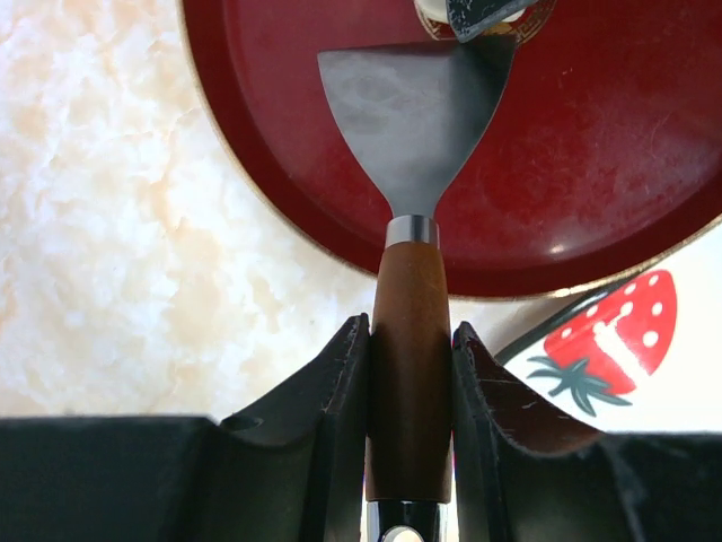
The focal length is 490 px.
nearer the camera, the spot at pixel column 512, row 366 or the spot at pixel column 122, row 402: spot at pixel column 512, row 366
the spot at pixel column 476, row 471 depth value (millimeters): 77
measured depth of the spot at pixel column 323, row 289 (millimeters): 291
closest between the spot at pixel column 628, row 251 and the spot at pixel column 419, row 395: spot at pixel column 419, row 395
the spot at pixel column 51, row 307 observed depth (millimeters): 365
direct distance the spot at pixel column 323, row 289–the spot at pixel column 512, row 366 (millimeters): 116
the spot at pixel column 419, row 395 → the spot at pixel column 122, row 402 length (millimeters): 307
